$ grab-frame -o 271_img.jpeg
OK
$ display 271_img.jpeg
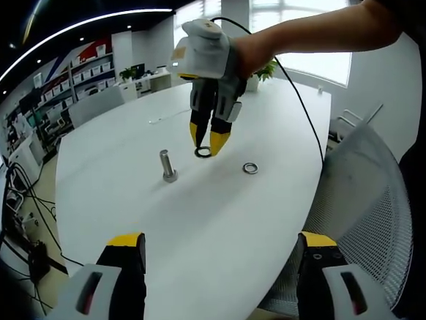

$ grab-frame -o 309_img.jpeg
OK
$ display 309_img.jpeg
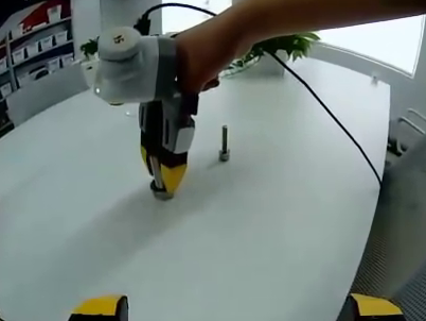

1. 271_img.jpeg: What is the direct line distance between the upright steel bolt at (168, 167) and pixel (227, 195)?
About 13 cm apart.
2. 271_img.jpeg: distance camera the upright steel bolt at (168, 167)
It's roughly 29 cm from the lens.
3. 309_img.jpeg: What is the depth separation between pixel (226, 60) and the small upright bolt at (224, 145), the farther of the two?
by 15 cm
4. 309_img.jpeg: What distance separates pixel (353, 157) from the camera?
Pixel (353, 157) sits about 40 cm away.
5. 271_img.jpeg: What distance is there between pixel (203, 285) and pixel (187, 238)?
I'd say 8 cm.
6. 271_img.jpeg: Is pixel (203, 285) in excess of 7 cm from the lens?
yes
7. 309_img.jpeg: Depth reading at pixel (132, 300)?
18 cm or so.
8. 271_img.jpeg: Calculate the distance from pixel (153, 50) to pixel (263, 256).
That's roughly 542 cm.
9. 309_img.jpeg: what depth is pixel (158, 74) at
Pixel (158, 74) sits about 19 cm away.
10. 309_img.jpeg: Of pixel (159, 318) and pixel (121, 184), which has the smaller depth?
Pixel (159, 318) is closer.
